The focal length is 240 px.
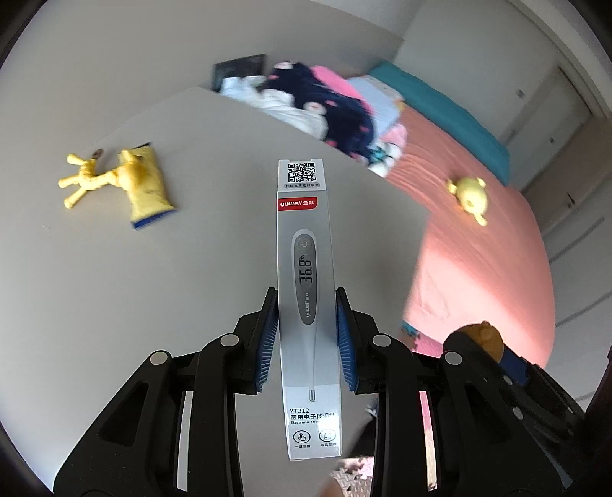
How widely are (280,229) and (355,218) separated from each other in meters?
0.177

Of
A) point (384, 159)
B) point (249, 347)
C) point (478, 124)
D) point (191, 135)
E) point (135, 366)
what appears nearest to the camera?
point (249, 347)

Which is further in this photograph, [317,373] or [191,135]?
[191,135]

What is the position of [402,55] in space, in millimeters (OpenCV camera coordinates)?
(1011, -1994, 1705)

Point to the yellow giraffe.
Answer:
(89, 178)

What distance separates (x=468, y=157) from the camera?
4.152ft

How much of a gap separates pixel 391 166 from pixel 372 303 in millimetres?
684

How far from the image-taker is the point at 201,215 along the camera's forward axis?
0.216 metres

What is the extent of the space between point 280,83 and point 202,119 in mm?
266

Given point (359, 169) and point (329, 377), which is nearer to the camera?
point (329, 377)

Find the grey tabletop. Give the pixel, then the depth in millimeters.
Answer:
[133,289], 162 millimeters

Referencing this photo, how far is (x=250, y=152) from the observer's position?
279mm

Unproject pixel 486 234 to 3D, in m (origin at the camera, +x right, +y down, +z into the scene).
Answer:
(0.835, -0.051, 0.852)

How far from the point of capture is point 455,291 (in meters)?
0.743

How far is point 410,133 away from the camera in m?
1.077

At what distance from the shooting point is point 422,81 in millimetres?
1331

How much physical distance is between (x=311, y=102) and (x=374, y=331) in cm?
50.7

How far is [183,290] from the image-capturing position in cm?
17.7

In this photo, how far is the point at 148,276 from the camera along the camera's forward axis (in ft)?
0.565
